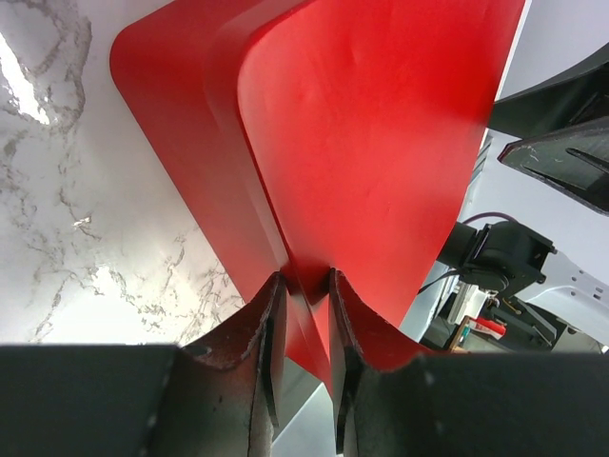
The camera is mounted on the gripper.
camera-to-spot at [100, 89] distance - 11.7 cm.
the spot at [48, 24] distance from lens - 10.0 cm.
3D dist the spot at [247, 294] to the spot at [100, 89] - 12.9 cm.
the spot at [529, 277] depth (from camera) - 43.4 cm.
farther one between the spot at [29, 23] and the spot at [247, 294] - The spot at [247, 294].
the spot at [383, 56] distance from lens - 11.7 cm.
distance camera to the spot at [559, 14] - 56.3 cm.
